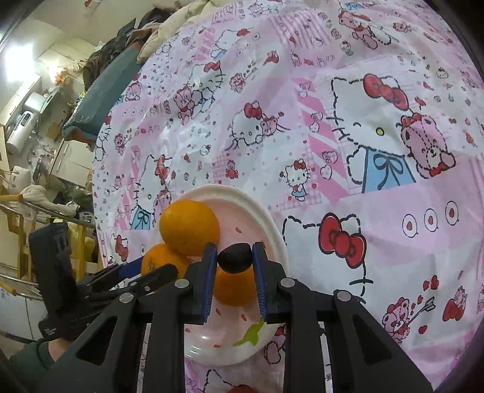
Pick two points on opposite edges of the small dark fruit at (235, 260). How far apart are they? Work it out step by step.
Actual size ≈ 2.0 cm
Opposite edges: (232, 244), (238, 273)
Apparent size = √((238 - 232)² + (273 - 244)²) = 30 px
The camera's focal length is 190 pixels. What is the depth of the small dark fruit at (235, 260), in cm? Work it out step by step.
Distance from the camera = focal length · actual size / apparent size = 190 · 2.0 / 30 = 12.7 cm
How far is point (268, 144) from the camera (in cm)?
19.1
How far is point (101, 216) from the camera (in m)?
0.38
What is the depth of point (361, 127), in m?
0.13
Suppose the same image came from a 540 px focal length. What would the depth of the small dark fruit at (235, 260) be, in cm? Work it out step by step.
Distance from the camera = focal length · actual size / apparent size = 540 · 2.0 / 30 = 36.0 cm
